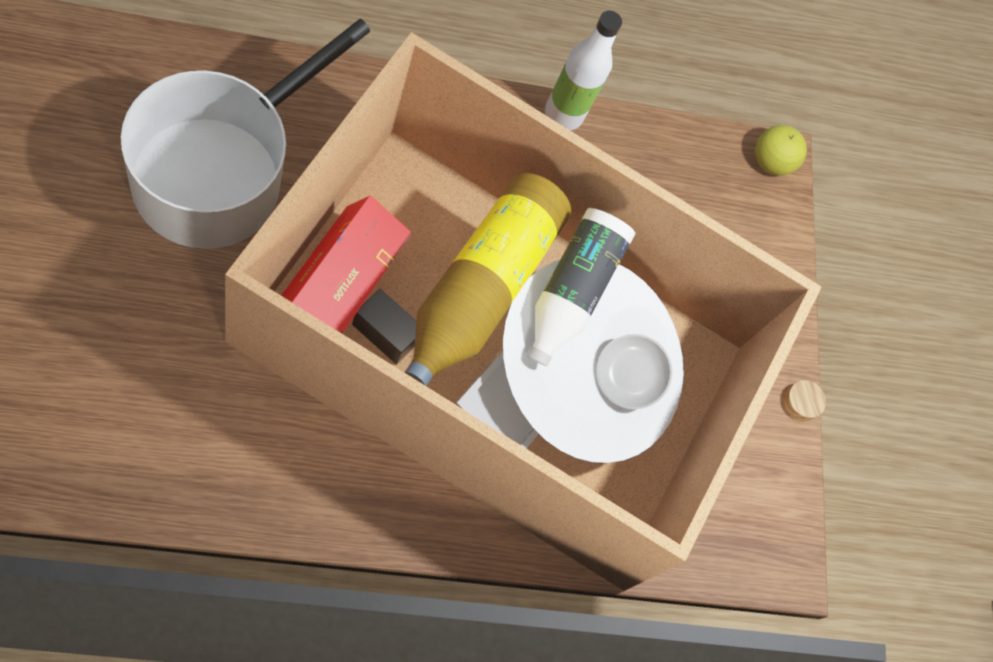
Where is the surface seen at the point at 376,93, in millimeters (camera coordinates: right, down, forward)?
(-145, -288, 1452)

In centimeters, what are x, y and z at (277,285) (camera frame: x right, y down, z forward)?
(-28.5, -5.9, 156.1)

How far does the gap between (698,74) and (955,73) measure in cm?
66.3

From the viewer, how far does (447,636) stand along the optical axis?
1487 mm

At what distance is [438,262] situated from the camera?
5.349 feet

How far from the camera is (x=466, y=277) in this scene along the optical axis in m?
1.414

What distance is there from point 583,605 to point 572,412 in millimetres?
834

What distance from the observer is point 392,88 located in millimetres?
1518

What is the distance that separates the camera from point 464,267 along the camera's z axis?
142.6 centimetres

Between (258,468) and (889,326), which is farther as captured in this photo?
(889,326)

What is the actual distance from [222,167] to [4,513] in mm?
523

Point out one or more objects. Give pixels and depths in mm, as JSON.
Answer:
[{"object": "bowl", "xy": [634, 371], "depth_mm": 1543}, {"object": "box", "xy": [347, 263], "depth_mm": 1511}]

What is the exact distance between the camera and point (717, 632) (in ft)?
4.606

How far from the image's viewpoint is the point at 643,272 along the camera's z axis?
164.8 cm

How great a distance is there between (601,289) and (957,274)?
1502mm

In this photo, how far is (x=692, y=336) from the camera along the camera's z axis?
1672 mm

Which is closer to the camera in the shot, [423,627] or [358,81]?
[423,627]

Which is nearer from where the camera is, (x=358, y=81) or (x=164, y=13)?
(x=358, y=81)
